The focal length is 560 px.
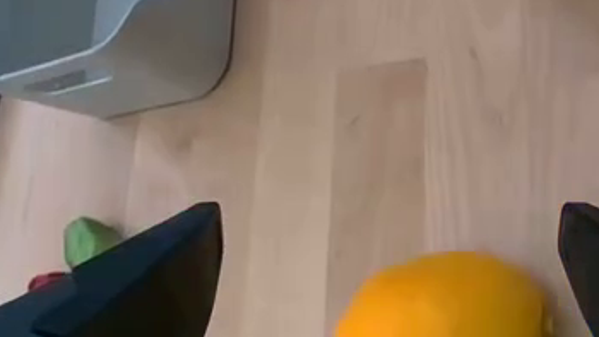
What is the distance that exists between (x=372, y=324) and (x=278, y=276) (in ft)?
0.30

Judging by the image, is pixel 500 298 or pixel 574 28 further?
pixel 574 28

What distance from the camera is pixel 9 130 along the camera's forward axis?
43.4cm

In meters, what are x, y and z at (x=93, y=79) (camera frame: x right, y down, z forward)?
(-0.108, -0.047, 0.299)

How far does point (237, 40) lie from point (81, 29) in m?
0.14

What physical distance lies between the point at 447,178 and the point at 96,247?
0.652 feet

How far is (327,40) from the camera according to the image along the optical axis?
0.30m

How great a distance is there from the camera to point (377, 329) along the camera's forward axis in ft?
0.63

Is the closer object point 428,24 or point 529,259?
point 529,259

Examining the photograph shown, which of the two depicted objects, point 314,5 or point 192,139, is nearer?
point 314,5

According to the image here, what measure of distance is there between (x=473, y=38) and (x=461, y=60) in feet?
0.04

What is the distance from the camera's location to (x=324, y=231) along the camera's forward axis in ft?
0.88

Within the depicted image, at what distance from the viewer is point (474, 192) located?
0.23 meters

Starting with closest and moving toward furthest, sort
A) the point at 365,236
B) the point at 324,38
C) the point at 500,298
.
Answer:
the point at 500,298 → the point at 365,236 → the point at 324,38

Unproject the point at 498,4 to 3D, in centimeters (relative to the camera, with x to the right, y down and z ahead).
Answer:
(9.3, -7.7, 24.9)

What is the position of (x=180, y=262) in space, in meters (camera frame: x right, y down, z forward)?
(-0.018, 0.014, 0.087)

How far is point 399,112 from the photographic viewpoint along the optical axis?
263 mm

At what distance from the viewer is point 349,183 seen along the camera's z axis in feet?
0.88

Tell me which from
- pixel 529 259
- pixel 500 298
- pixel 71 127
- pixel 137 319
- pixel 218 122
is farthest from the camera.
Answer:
pixel 71 127

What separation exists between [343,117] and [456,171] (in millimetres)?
67

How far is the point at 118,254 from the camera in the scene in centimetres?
8.4

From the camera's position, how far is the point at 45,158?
40.1 centimetres

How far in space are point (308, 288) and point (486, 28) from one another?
0.486 ft
